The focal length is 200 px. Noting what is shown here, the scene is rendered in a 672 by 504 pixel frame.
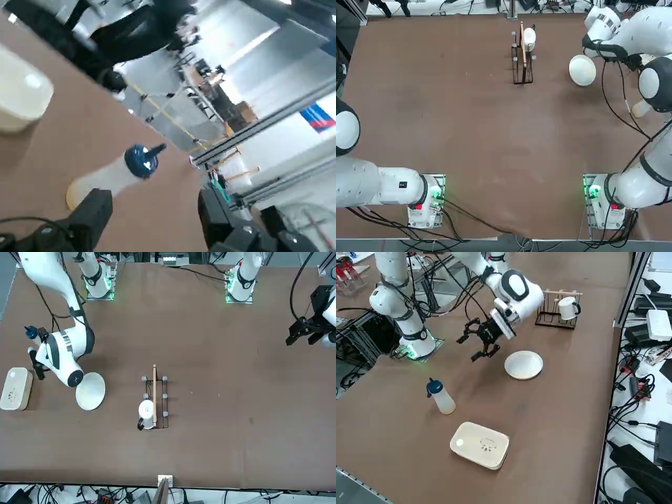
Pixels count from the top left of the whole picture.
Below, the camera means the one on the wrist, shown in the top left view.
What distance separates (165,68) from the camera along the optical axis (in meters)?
5.019

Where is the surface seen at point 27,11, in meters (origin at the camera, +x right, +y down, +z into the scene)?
(-0.732, -0.605, 1.043)

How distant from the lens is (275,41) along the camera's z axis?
5.183 meters

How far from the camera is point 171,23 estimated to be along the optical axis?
1088 millimetres

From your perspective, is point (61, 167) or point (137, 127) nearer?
point (61, 167)

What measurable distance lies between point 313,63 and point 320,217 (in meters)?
3.105

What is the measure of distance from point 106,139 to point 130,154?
24.6 centimetres

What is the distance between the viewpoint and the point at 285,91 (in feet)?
14.049

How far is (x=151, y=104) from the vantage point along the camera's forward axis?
309.9cm

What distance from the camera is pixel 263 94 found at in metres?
4.564

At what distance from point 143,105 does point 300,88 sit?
3328mm

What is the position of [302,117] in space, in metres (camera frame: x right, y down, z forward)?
(2.240, -0.183, 3.392)

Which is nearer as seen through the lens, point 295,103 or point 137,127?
point 137,127

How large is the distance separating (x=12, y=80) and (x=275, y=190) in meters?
1.497

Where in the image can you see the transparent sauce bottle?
(113, 176)

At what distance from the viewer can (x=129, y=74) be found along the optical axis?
3007mm

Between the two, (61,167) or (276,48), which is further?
(276,48)

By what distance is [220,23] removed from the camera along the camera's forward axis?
6438 millimetres
